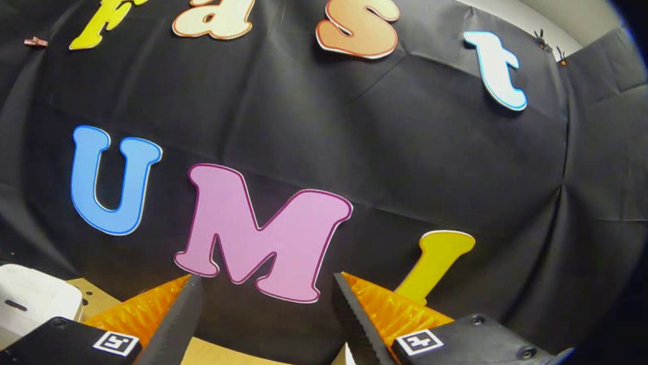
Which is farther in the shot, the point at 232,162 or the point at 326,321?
the point at 326,321

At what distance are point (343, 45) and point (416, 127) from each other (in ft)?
0.876

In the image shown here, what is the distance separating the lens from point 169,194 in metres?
0.501

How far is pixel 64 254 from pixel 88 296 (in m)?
0.182

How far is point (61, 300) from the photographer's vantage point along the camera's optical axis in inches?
11.28

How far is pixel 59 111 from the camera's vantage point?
423 mm

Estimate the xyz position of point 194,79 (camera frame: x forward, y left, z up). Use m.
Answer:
(0.504, 0.285, 0.267)

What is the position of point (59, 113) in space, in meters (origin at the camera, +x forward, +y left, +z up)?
(0.424, 0.711, 0.206)

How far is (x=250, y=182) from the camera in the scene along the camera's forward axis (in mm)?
510

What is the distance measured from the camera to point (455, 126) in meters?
0.545

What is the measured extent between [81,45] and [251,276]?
920 millimetres

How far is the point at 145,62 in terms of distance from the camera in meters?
0.488

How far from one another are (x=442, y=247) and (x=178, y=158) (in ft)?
2.075

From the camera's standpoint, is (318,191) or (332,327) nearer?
(318,191)

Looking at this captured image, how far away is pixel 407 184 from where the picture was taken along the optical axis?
1.762 feet

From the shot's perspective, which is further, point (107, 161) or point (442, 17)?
point (442, 17)

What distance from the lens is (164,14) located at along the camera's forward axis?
49.5 cm
